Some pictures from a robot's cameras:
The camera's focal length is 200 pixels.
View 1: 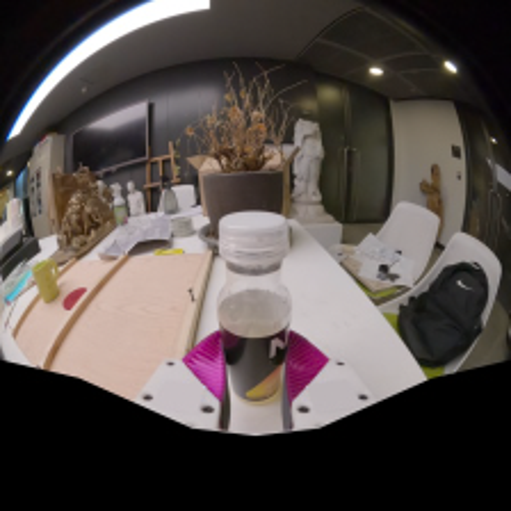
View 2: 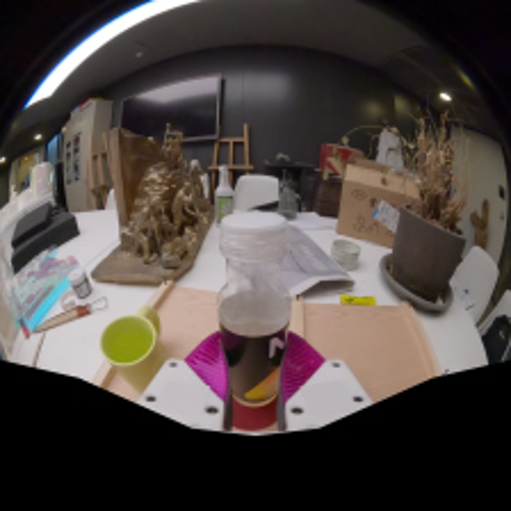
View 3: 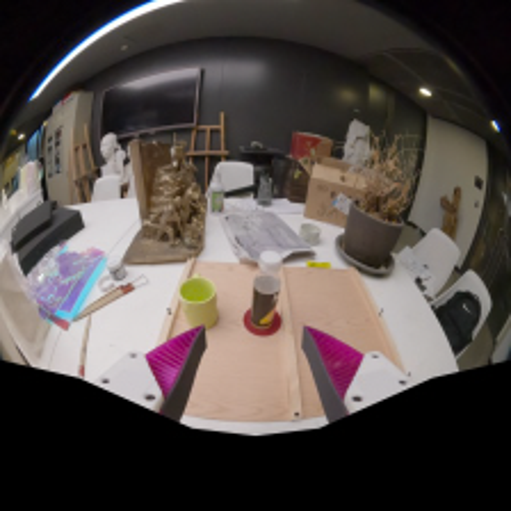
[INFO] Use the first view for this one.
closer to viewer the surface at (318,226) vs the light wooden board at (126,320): The light wooden board at (126,320)
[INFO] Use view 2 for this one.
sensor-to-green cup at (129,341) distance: 8.4 inches
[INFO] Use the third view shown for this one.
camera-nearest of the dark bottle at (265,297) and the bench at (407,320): The dark bottle
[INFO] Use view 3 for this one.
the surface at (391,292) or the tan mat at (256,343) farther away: The surface at (391,292)
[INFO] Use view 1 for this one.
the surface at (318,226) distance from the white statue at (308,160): 30.1 inches
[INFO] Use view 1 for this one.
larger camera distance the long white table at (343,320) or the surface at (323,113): The surface at (323,113)
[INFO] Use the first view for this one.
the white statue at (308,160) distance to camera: 78.9 inches
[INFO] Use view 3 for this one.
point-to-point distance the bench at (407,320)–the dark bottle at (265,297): 19.0 inches
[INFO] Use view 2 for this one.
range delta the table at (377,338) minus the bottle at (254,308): 7.8 inches
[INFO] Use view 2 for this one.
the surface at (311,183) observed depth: 81.5 inches
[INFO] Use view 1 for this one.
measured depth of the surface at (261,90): 76.3 inches
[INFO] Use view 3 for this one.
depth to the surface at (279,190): 87.9 inches
